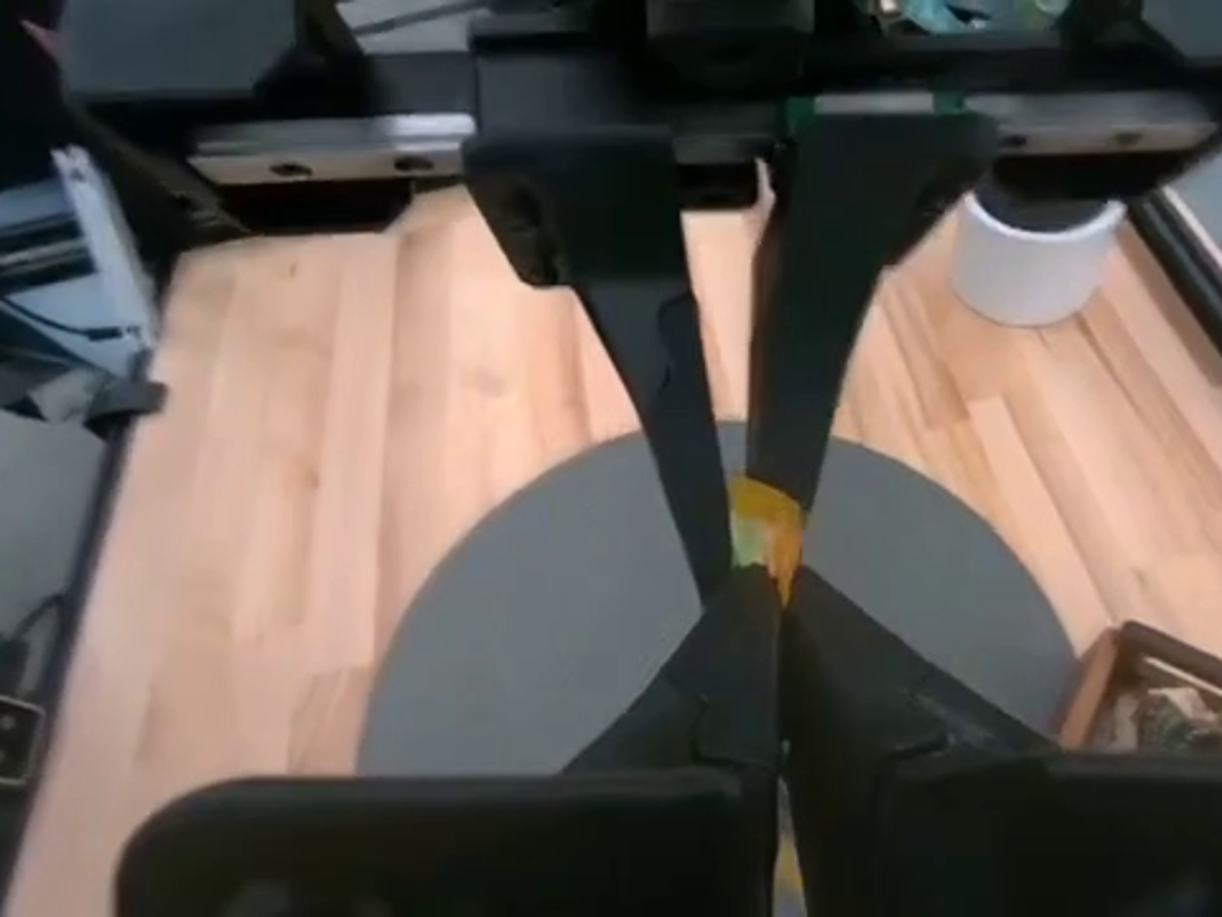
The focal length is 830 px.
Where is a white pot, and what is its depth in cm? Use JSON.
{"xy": [1024, 271], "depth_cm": 48.1}
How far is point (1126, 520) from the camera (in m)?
0.445
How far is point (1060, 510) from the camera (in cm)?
45.5
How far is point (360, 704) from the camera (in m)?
0.456
